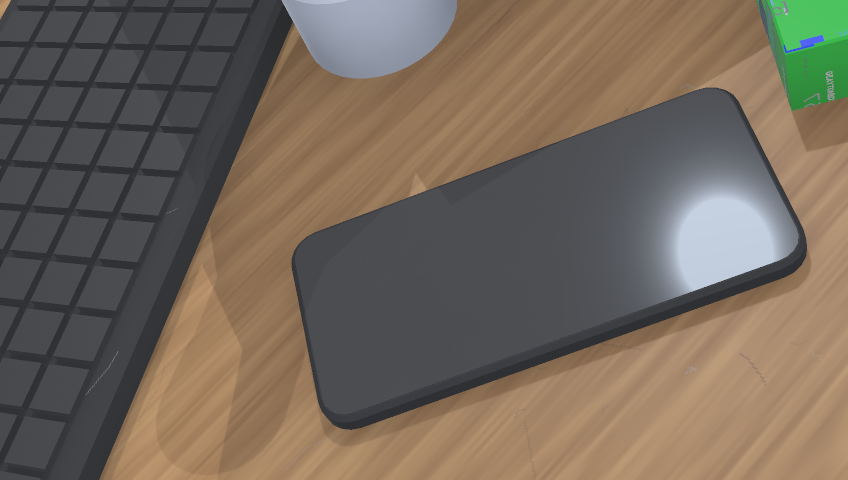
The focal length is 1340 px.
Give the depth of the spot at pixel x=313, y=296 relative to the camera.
About 17.0in.
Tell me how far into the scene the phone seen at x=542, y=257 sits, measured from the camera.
About 16.3in.
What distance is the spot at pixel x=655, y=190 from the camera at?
About 16.3in.
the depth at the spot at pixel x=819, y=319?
About 15.1in.
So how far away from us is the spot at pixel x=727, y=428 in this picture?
About 14.7in.
